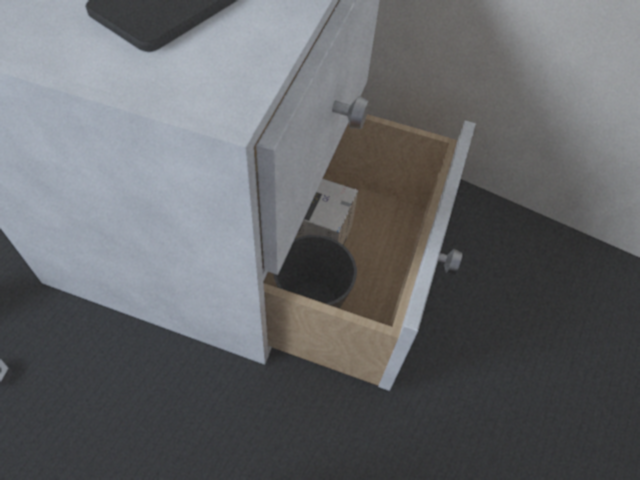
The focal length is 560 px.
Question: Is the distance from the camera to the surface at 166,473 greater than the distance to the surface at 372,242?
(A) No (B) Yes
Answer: (A) No

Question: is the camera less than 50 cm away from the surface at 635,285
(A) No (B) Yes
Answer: (A) No

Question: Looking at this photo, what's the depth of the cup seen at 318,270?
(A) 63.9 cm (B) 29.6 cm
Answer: (A) 63.9 cm

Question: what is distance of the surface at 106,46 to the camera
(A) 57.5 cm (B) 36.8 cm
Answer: (B) 36.8 cm

